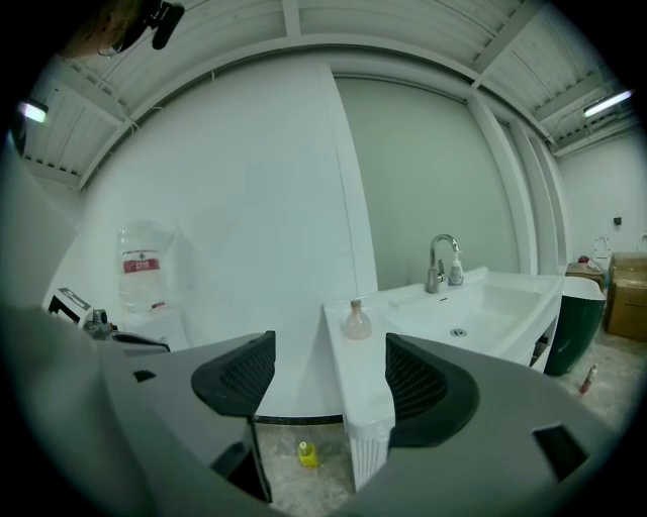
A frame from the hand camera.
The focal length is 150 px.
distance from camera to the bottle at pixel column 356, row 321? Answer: 41.2 cm
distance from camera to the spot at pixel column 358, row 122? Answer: 80.4 cm
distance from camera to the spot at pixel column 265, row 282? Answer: 65.8 cm
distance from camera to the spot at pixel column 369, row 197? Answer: 79.5 cm
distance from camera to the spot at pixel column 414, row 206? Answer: 80.4 cm
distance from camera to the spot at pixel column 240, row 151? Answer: 64.3 cm
